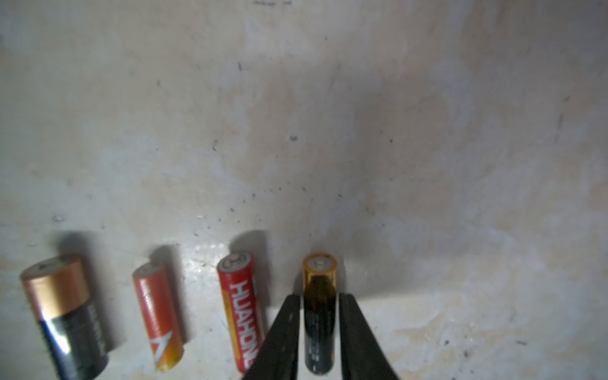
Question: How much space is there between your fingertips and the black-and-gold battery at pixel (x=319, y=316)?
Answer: Approximately 10 millimeters.

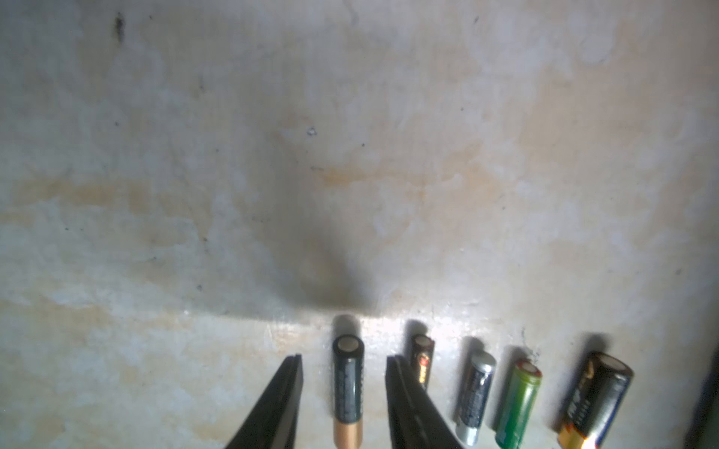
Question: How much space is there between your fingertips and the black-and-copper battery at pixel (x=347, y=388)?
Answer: Approximately 17 millimeters.

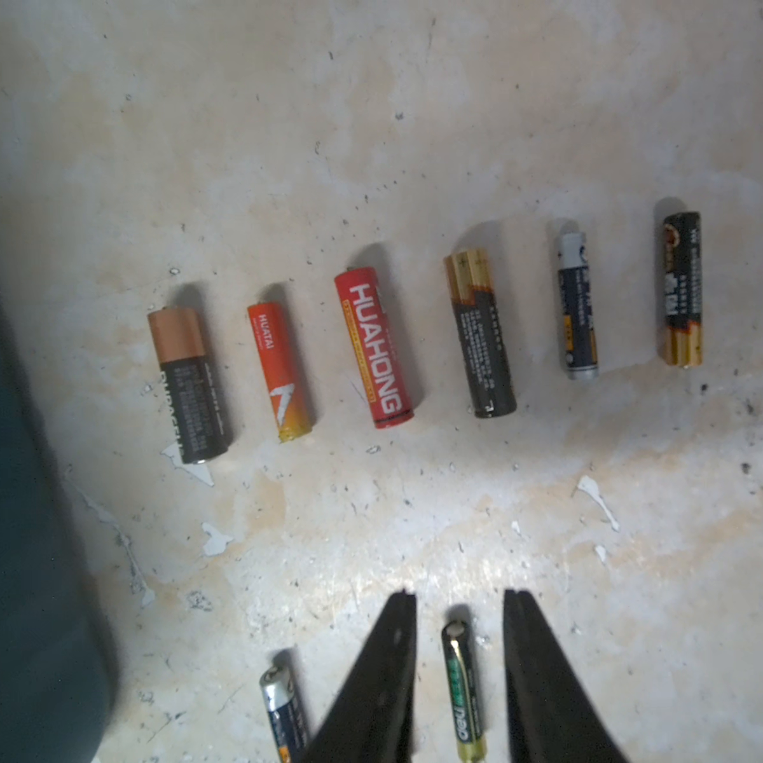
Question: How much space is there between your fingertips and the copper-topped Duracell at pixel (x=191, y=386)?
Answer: Approximately 108 millimeters.

